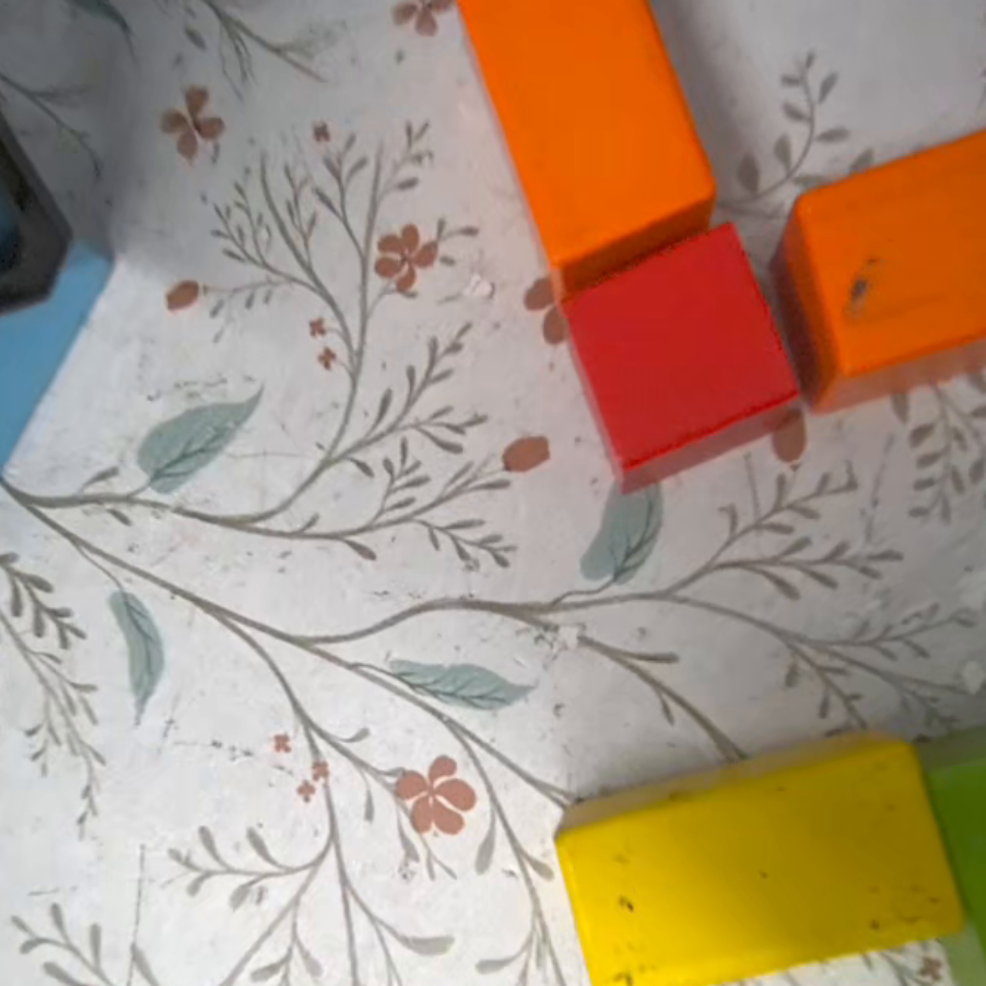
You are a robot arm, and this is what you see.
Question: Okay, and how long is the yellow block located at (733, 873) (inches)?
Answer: 2.3 inches

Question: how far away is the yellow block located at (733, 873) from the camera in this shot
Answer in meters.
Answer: 0.160 meters

